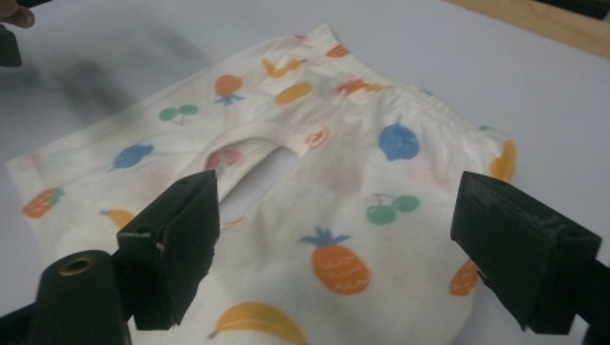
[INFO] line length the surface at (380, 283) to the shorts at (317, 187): 6.9 centimetres
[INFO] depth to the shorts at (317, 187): 20.1 centimetres
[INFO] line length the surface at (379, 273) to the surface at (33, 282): 19.7 centimetres
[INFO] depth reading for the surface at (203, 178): 8.8 centimetres
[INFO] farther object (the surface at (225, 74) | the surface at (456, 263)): the surface at (225, 74)
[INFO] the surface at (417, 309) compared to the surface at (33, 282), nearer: the surface at (417, 309)
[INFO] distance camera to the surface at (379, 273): 16.6 centimetres
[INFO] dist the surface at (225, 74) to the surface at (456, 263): 23.1 centimetres
